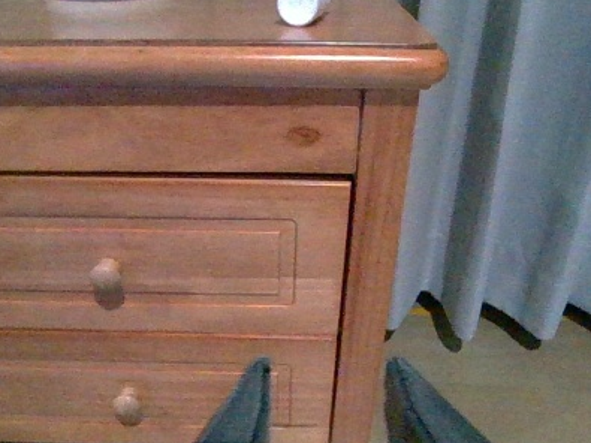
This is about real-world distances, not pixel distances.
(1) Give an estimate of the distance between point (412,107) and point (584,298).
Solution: 25.1in
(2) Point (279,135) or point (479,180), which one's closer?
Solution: point (279,135)
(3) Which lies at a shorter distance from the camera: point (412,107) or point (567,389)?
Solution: point (412,107)
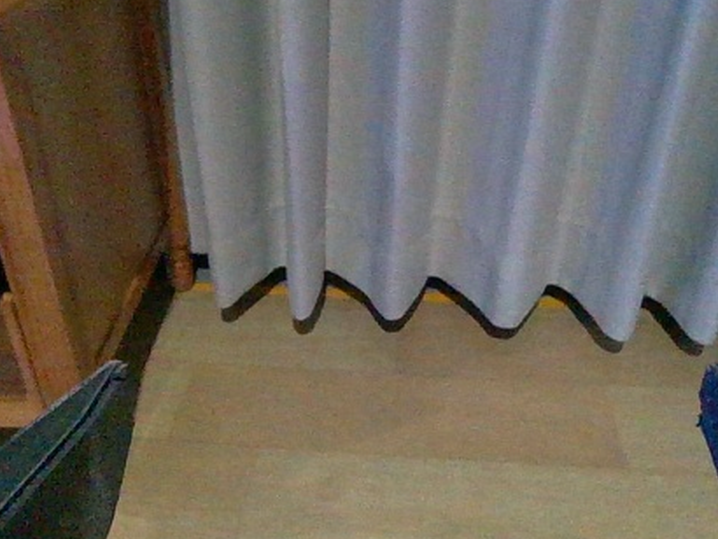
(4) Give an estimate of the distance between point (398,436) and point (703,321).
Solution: 16.4in
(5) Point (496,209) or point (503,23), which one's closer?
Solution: point (503,23)
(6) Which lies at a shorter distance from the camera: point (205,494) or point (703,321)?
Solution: point (205,494)
